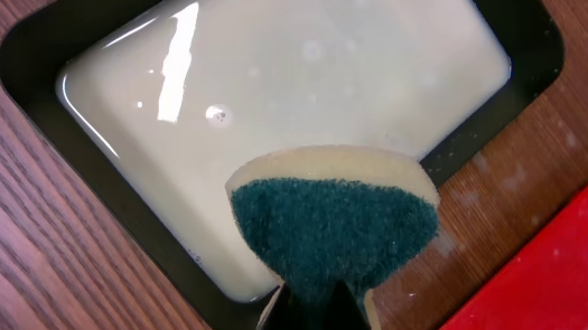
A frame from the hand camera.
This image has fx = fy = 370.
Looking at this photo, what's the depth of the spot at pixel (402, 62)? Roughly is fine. about 24 cm
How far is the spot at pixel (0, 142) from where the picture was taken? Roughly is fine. about 20 cm
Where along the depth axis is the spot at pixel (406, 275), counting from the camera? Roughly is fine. about 24 cm
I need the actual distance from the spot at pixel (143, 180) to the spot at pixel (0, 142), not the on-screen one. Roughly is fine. about 7 cm
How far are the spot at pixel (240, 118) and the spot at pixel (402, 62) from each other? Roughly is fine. about 11 cm
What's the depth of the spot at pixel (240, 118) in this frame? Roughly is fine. about 22 cm
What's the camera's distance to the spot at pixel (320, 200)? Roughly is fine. about 8 cm
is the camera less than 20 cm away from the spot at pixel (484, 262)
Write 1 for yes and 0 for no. 0
